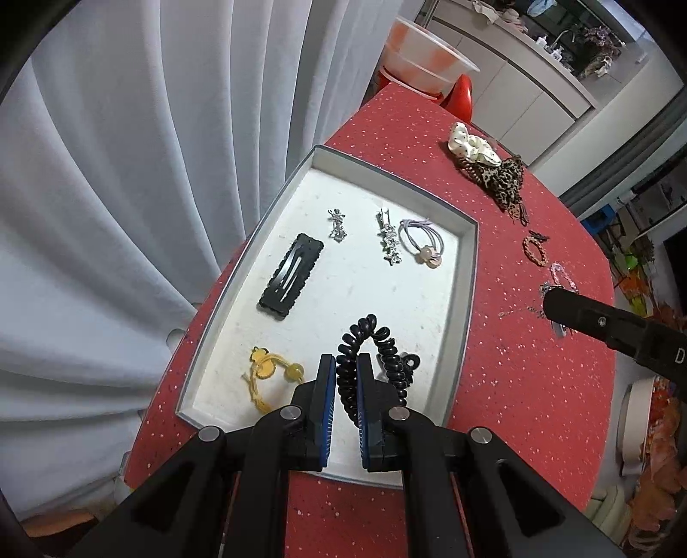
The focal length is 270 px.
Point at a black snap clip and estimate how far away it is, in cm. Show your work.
Location: (292, 270)
Endpoints: (278, 267), (305, 282)
Apparent size = √((305 - 278)² + (282 - 267)²) = 31 px
Physical size ≈ 2.8 cm
Distance from the camera = focal length · physical size / apparent size = 270 · 2.8 / 31 = 24.4 cm
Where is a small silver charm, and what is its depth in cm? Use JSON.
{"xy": [337, 223], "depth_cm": 26.4}
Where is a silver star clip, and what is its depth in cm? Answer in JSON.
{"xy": [388, 242], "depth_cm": 27.1}
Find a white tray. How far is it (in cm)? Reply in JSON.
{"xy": [465, 274], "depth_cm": 26.8}
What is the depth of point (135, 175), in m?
0.223
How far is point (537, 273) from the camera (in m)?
0.338
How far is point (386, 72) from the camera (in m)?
0.854
